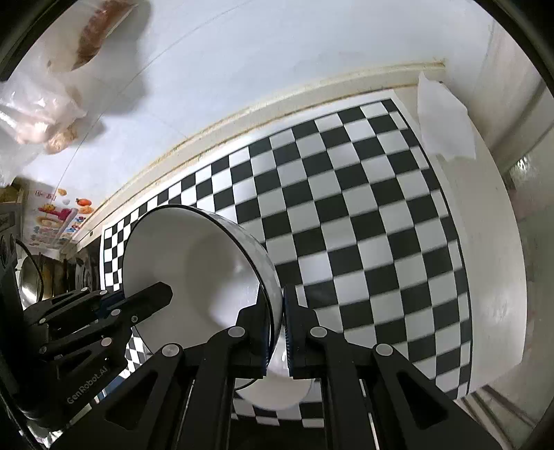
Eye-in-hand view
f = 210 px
Please report the distance between the lens and the point at (444,296). Reply in plain English. Answer: Somewhere near 210 mm.
Let me know the depth of the point at (318,225). Reply in plain English. Answer: Its depth is about 297 mm.
For this image, determine the depth of the point at (290,54). Reply in plain English. Answer: 235 mm or so.
Find the distance between the point at (161,380) and the camera. Reply in plain English. Answer: 50 mm, roughly.
Please report the distance between the lens and the point at (417,193). Reply in plain English. Answer: Around 247 mm.
Distance of the point at (393,148) from the lens? Reply in plain English. Answer: Estimated at 268 mm.
How much distance separates the camera from the point at (158,109)? Reply in plain English. Answer: Around 283 mm.
